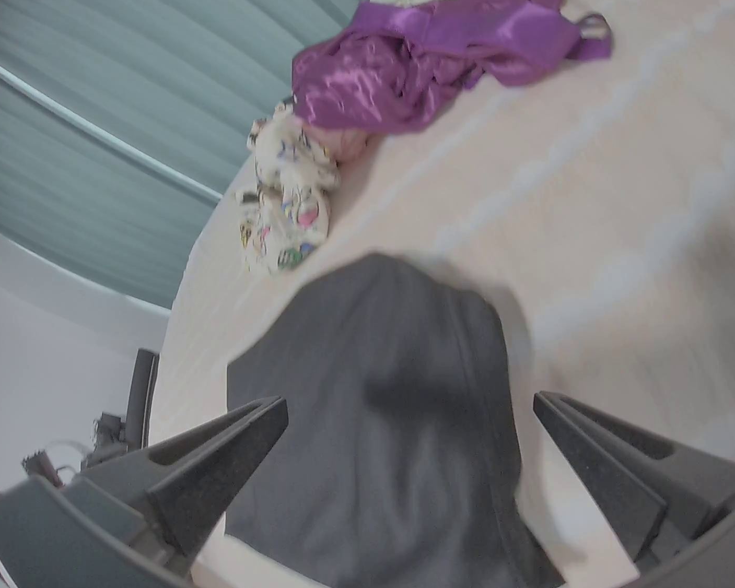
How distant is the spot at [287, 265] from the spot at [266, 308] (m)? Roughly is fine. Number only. 0.07
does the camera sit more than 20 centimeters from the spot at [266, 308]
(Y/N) Y
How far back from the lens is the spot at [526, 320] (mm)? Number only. 108
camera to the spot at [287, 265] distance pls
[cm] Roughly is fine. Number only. 28
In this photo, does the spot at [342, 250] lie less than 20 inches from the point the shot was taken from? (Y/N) Y
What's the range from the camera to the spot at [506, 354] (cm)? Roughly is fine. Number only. 11
